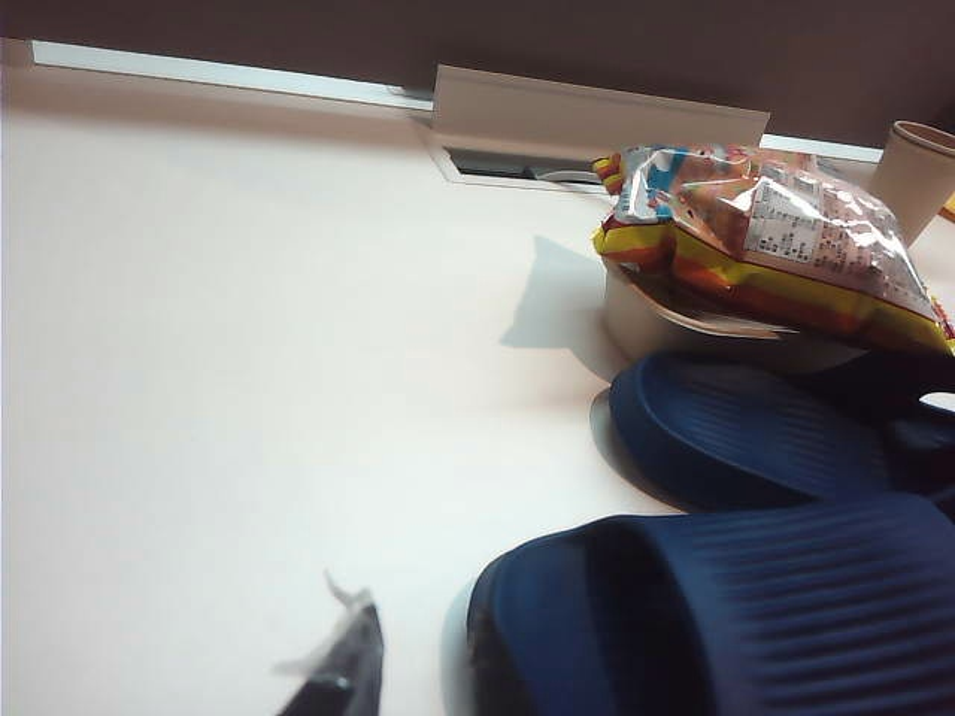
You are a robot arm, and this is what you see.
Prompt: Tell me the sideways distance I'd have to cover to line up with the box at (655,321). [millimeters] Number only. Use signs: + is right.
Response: +90

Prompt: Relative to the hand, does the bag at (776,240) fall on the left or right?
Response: right

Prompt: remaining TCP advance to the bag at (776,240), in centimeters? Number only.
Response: 24.5

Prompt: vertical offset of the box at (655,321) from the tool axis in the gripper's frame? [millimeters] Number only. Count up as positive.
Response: -69

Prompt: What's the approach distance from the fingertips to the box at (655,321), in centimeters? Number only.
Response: 24.4

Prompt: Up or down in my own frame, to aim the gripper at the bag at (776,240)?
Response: down

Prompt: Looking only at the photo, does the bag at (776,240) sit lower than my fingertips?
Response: no

